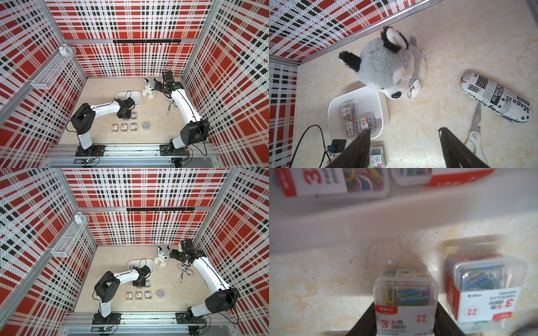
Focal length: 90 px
### Is the separation between the white storage box at [384, 102] and the tool tip below 10 cm? (yes/no)
no

